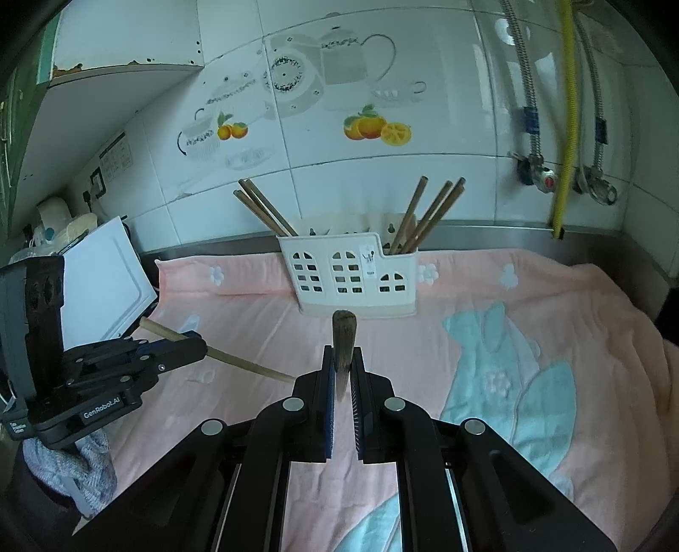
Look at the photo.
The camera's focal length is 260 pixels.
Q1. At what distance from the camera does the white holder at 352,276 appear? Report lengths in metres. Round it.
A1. 0.36

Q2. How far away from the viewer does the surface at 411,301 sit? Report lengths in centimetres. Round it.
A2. 38

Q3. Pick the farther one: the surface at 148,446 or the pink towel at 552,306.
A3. pink towel at 552,306

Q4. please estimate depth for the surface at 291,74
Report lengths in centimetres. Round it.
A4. 30

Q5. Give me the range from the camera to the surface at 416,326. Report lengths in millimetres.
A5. 370

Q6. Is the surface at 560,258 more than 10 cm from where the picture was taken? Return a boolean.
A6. true

